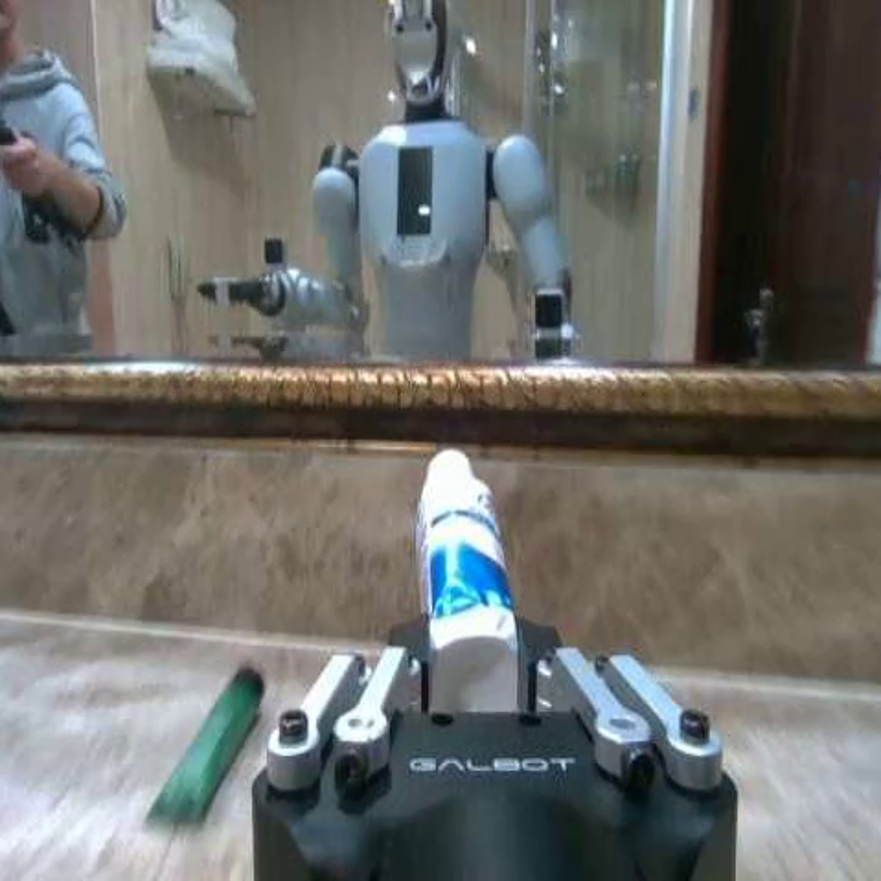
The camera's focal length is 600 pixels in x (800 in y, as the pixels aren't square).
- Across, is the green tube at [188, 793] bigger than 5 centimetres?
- no
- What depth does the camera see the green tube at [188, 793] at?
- 13.2 inches
